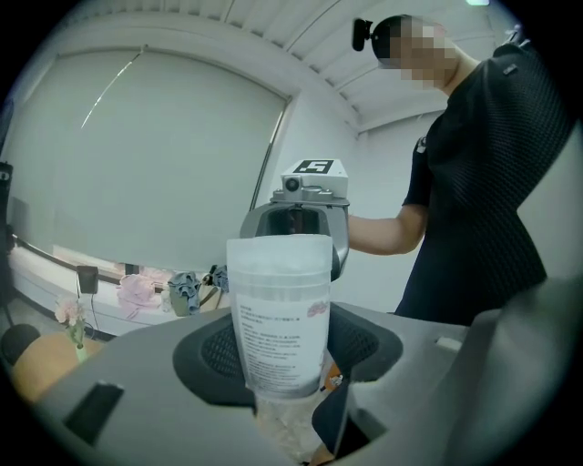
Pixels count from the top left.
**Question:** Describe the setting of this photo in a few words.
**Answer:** Indoors, in a white-walled room

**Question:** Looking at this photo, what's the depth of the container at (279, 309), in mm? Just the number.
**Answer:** 61

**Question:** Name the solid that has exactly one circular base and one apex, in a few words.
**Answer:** A cone

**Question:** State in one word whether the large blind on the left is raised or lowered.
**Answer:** Lowered

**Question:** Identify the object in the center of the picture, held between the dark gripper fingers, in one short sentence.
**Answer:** It is a white pouch or container with printed text on it.

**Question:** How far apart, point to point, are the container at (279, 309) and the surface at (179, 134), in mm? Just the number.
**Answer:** 1429

